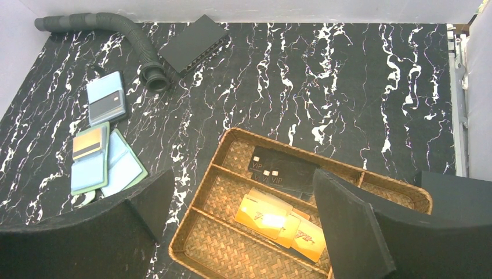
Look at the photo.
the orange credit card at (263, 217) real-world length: 8.8 cm.
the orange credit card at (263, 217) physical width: 5.3 cm.
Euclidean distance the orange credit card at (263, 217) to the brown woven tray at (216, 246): 10.3 cm.
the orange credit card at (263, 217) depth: 46.1 cm.
